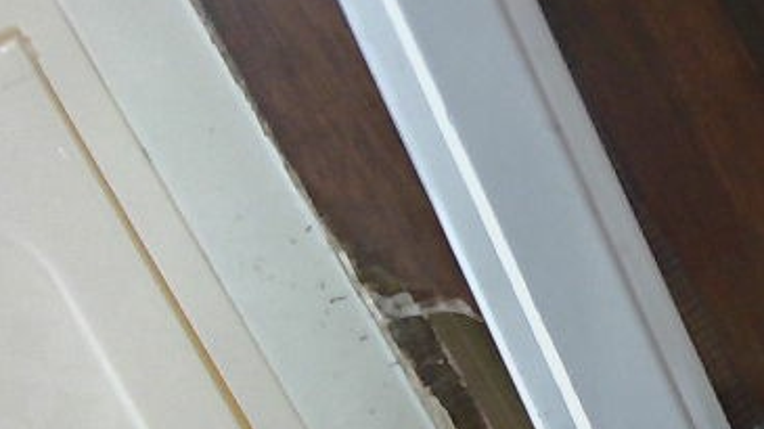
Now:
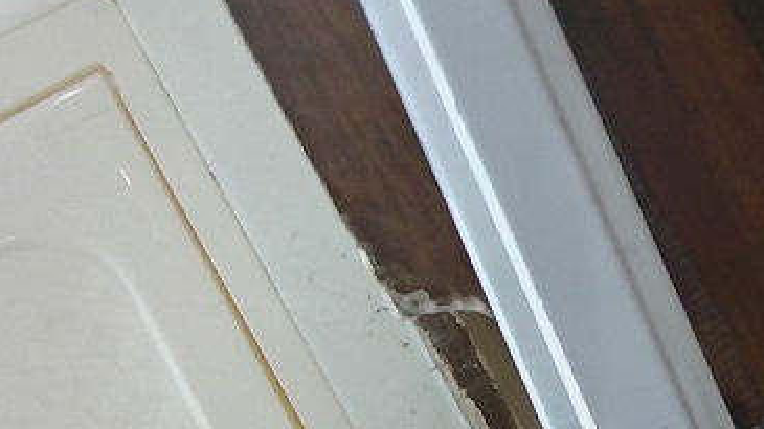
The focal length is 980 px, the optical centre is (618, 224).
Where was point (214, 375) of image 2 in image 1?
[152, 373]
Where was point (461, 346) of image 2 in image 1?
[424, 340]
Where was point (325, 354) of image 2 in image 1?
[274, 349]
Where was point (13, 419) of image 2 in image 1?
out of view
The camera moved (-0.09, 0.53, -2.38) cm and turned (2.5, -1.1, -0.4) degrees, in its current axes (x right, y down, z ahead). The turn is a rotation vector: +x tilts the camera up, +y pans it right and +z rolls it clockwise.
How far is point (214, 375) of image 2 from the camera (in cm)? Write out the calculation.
Same point in image 1: (152, 373)
Lens distortion: small
Without the rotation = (152, 373) rotated by (-2.5, 1.1, 0.4) degrees = (170, 412)
Shift in x = 170 - 214 = -44 px
Pixels from centre = 170 - 618 = -448 px
Depth = (focal length × move right - pixels from centre × move ahead) / shift = (980 × (-0.09) - (-448) × (-2.38)) / (-44) = (-88.2 - 1066.24) / (-44) = -1154.44 / (-44) = 26.2 cm
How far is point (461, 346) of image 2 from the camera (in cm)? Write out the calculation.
Same point in image 1: (424, 340)
Lens distortion: small
Without the rotation = (424, 340) rotated by (-2.5, 1.1, 0.4) degrees = (441, 382)
Shift in y = 382 - 346 = 36 px
Pixels from centre = 382 - 224 = 158 px
Depth = (focal length × move down - pixels from centre × move ahead) / shift = (980 × 0.53 - 158 × (-2.38)) / 36 = (519.4 - (-376.04)) / 36 = 895.44 / 36 = 24.9 cm
